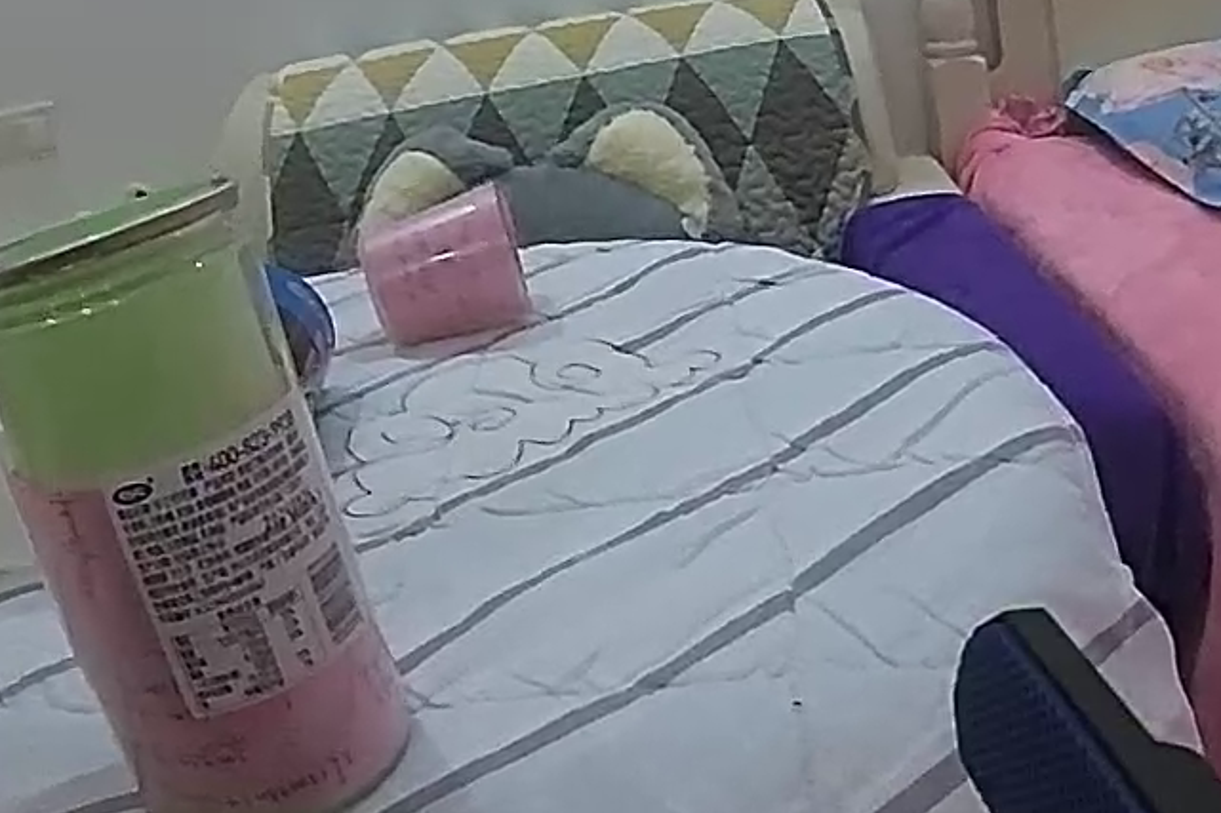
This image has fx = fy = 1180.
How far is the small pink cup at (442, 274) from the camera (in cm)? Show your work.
Actual size ≈ 6.8 cm
Endpoints: (373, 298), (518, 249)
Apparent size = √((518 - 373)² + (298 - 249)²) = 153 px
Depth = focal length · actual size / apparent size = 1180 · 6.8 / 153 = 52.4 cm
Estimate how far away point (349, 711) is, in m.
0.237
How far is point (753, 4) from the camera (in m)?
1.285
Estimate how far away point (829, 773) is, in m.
0.216
